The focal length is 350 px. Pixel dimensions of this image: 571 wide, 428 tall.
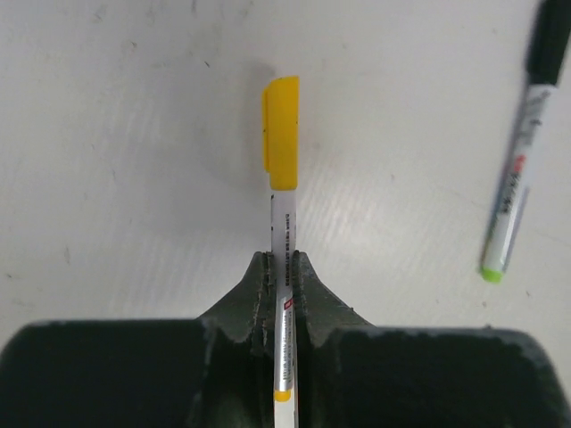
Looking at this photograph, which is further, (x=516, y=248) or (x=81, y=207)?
(x=516, y=248)

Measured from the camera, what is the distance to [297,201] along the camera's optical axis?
16.7 centimetres

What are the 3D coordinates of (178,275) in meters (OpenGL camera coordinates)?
(-0.052, -0.028, -0.170)

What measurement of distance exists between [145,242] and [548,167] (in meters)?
0.206

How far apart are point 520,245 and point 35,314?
0.828 feet

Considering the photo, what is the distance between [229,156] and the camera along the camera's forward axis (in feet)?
0.519

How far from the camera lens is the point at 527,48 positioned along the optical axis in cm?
16.2

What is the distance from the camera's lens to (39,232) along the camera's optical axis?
15.7cm

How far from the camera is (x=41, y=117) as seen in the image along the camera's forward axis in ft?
0.474

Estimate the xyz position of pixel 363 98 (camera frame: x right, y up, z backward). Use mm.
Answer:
(35, 54, -159)

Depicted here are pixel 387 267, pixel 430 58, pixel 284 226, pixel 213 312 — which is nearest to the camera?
pixel 213 312

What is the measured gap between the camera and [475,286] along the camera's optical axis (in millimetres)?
193

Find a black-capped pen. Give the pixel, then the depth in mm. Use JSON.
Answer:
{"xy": [546, 45], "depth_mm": 156}

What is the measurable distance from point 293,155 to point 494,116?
10.8 cm

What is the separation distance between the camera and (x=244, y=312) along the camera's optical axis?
0.082 metres

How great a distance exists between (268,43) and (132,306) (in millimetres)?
138

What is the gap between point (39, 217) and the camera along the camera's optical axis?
155mm

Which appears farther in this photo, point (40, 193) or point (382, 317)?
point (382, 317)
